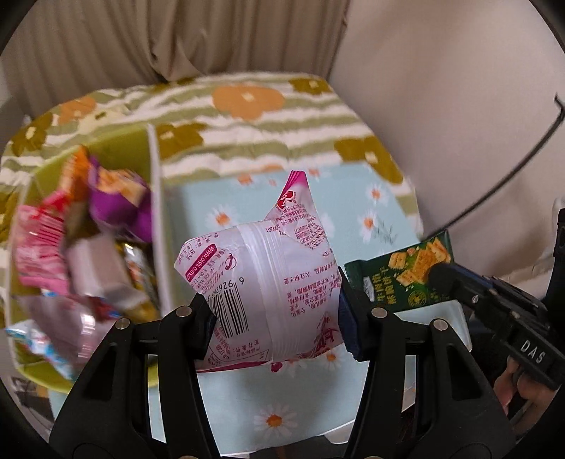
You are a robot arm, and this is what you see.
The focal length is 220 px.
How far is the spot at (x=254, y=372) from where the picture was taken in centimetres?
About 21.1cm

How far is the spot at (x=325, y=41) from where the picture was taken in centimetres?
About 98.0cm

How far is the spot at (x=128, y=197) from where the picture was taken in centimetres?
About 19.4cm

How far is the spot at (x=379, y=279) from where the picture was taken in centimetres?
About 15.5cm

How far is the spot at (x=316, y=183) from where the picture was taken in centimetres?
About 39.0cm

